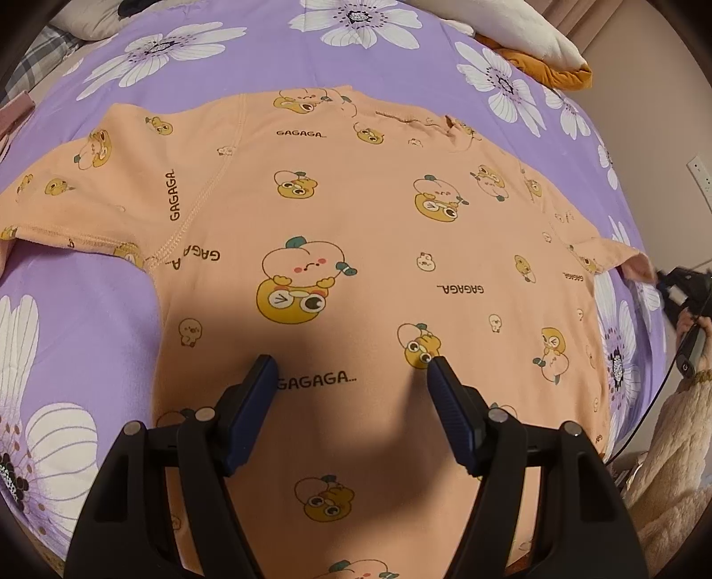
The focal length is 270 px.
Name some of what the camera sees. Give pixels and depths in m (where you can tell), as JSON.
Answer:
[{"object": "purple bedsheet", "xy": [370, 57], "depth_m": 0.260}, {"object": "peach shirt", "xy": [356, 222], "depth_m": 0.147}, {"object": "white pillow", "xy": [525, 31]}, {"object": "white wall socket", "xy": [703, 176]}]

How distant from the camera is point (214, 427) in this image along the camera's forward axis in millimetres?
66

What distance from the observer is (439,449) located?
11.0 centimetres

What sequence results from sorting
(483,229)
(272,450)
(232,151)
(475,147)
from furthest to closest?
1. (475,147)
2. (483,229)
3. (232,151)
4. (272,450)

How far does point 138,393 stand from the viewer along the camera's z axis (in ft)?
0.28

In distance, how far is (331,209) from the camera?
146mm

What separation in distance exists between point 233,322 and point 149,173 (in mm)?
104

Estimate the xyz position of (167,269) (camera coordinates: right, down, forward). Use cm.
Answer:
(-8.7, -1.0, 10.3)

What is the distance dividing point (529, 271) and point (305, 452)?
19.5cm

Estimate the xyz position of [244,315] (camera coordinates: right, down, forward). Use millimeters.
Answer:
(-48, 11, 111)

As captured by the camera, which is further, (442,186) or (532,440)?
(442,186)

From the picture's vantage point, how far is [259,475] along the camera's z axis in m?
0.09

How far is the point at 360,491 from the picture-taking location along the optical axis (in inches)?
3.72

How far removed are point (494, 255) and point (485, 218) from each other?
0.03m

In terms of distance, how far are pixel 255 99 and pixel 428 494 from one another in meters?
0.28

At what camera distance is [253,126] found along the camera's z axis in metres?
0.15

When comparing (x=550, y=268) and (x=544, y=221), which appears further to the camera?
(x=544, y=221)

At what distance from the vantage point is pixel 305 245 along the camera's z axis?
0.434ft
